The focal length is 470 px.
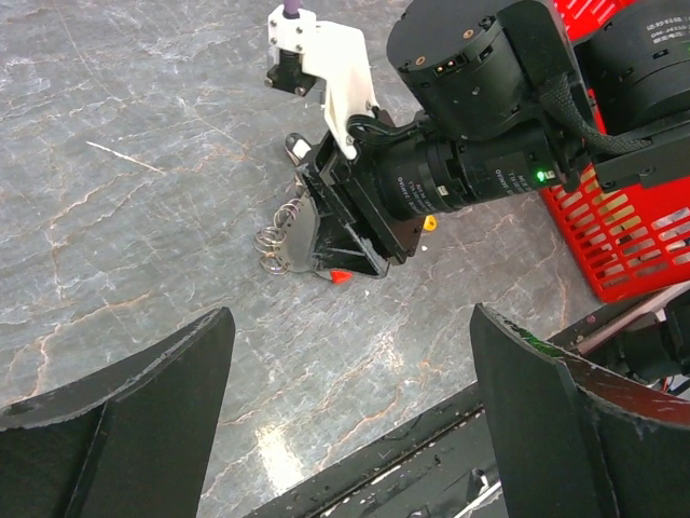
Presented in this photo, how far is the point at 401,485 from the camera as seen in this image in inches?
15.41

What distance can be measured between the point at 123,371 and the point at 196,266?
319mm

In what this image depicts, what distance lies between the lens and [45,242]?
1.182ft

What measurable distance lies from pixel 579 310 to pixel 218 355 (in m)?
0.564

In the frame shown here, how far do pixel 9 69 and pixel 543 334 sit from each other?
598 mm

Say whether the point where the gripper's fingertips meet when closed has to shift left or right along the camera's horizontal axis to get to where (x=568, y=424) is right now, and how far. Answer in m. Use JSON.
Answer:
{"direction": "right", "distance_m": 0.037}

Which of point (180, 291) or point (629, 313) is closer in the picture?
point (180, 291)

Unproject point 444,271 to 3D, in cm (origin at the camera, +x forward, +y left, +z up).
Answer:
(51.6, -11.1, -1.4)

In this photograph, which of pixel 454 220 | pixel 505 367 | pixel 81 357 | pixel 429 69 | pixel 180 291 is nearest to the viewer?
pixel 505 367

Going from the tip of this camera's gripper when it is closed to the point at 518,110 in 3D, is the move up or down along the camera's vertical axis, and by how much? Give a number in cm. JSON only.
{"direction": "up", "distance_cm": 8.8}

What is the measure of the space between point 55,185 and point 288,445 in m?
0.282

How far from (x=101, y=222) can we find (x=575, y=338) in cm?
53.0

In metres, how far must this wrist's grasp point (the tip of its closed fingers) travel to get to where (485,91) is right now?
0.120

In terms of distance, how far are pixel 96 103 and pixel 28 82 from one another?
0.176 feet

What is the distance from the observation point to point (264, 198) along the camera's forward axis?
46.0cm

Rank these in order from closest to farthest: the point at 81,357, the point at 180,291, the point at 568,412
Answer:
the point at 568,412
the point at 81,357
the point at 180,291

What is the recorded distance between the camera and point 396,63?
0.663ft

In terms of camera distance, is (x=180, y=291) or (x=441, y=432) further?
(x=441, y=432)

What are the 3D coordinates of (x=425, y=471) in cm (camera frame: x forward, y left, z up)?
(40.6, -7.1, -18.6)

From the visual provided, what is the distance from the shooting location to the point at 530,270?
577 mm

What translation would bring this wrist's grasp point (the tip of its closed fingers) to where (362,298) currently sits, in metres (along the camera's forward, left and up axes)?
(0.308, -0.015, -0.020)

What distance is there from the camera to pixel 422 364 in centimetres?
45.3

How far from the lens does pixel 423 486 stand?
15.69 inches

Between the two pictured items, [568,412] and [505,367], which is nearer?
[568,412]

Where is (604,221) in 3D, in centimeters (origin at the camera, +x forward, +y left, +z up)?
(57.1, -32.5, 4.7)

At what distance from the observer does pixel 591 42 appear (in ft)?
0.764

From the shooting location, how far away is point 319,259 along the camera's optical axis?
0.364m
